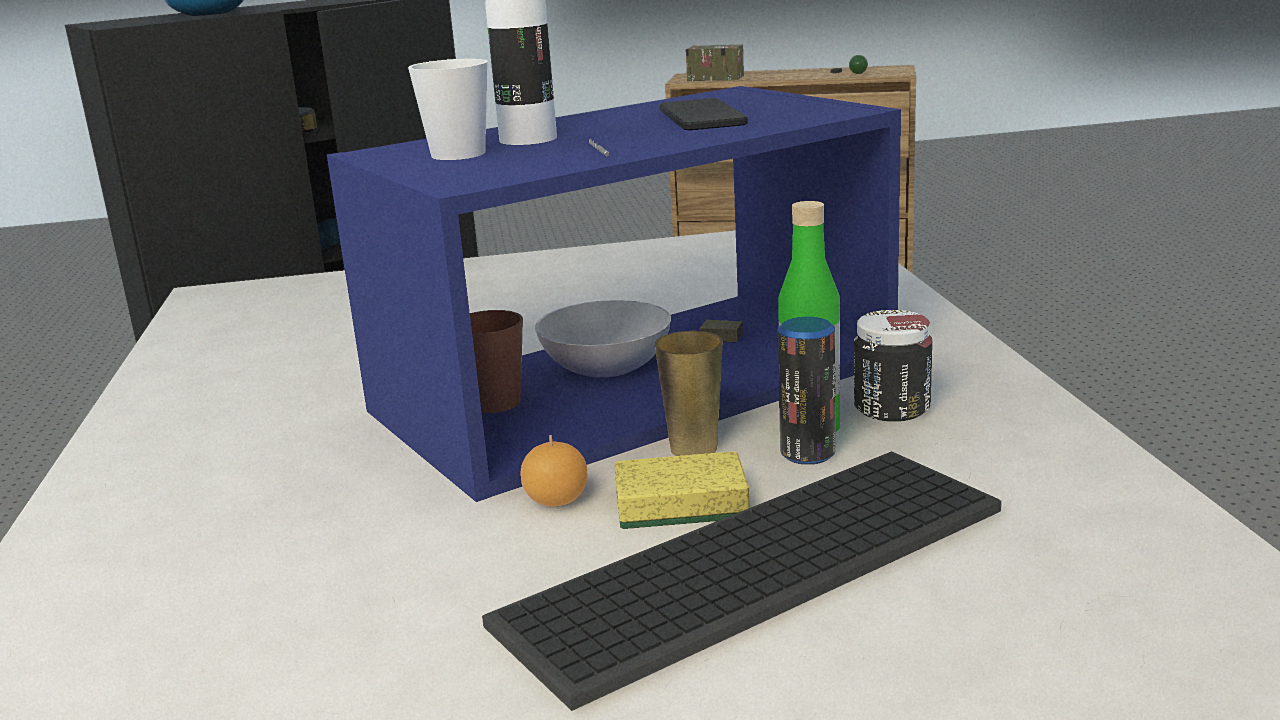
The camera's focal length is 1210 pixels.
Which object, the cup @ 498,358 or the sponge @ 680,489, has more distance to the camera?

cup

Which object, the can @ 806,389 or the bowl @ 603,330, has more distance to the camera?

bowl

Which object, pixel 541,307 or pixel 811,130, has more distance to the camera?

pixel 541,307

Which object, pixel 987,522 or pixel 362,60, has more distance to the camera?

pixel 362,60

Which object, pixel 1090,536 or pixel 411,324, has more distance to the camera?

pixel 411,324

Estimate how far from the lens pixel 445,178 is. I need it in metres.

1.095

